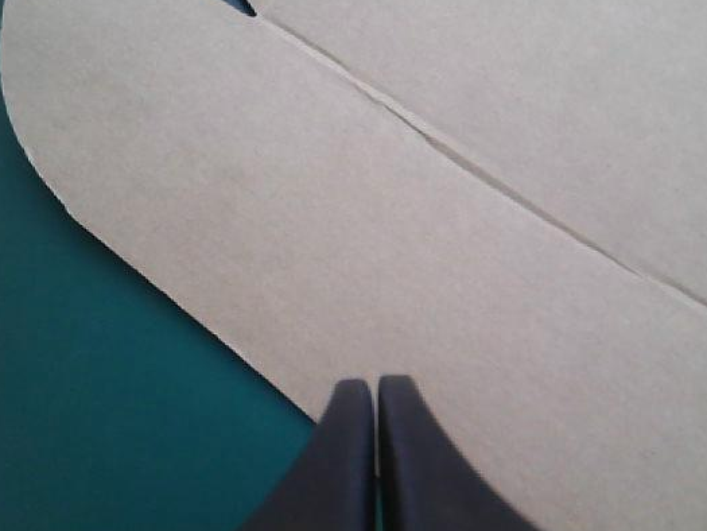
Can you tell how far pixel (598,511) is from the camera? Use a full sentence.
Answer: Pixel (598,511) sits 18.6cm from the camera.
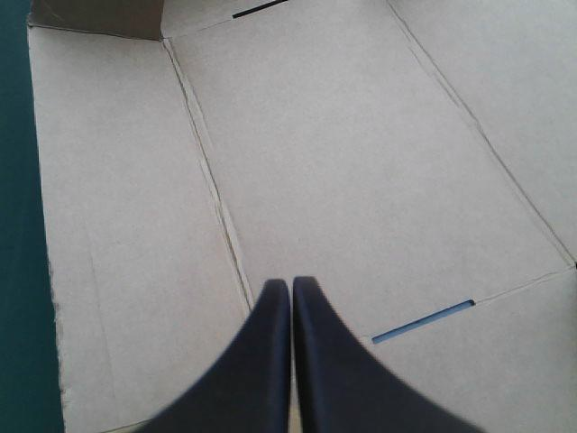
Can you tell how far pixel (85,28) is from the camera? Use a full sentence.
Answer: Pixel (85,28) sits 34.9cm from the camera.
